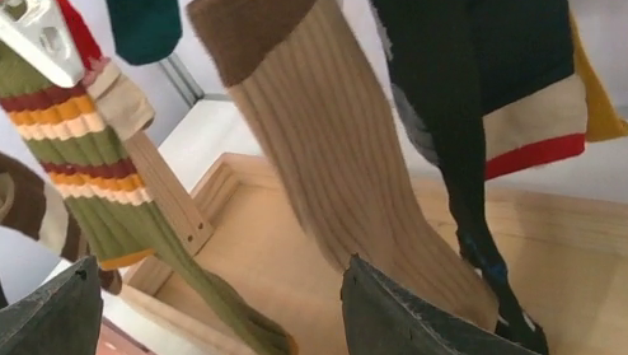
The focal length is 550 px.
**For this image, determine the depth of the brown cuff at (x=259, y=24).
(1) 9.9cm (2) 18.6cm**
2

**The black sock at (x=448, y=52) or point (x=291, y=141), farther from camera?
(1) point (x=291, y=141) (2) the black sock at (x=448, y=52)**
2

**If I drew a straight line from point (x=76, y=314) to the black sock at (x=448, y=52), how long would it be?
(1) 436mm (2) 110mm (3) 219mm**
3

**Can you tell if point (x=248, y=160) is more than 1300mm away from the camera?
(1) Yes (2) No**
2

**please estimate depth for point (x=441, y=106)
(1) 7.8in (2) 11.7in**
2

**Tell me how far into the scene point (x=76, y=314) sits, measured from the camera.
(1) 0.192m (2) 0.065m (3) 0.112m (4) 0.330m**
3

